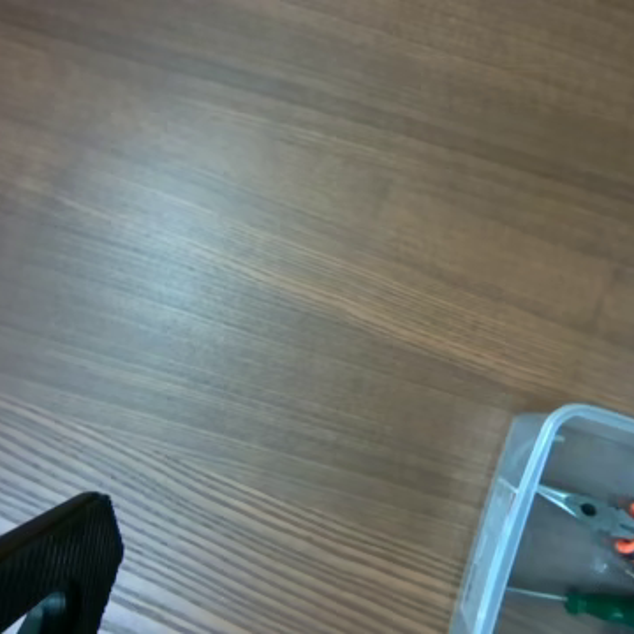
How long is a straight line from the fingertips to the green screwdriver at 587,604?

About 0.328m.

